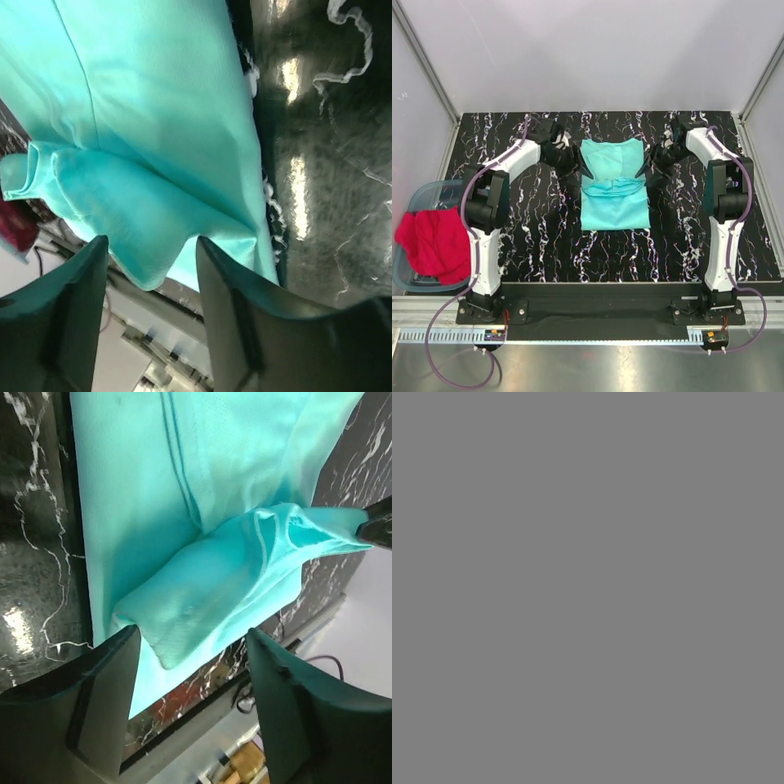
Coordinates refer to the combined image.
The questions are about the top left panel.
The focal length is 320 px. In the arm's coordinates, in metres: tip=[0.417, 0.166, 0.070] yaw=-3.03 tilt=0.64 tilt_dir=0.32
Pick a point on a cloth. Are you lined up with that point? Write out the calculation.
Cloth: pixel (152, 123)
Going straight down, the gripper lands at: (200, 178)
Gap right in the picture ≈ -0.032 m
Gap up in the picture ≈ 0.022 m
Picture right, in the arm's axes = (cos(yaw), sin(yaw)) = (cos(-3.03), sin(-3.03)) = (-0.994, -0.111)
Picture up, in the arm's axes = (-sin(yaw), cos(yaw)) = (0.111, -0.994)
Move = gap right * picture right + gap up * picture up = -0.032 * (-0.994, -0.111) + 0.022 * (0.111, -0.994) = (0.034, -0.018) m
Target = tip + move = (0.417, 0.166) + (0.034, -0.018) = (0.451, 0.148) m
Distance to move = sqrt(0.034^2 + (-0.018)^2) = 0.038 m
Lined up (within 0.02 m)? 0.038 >= 0.02, so no
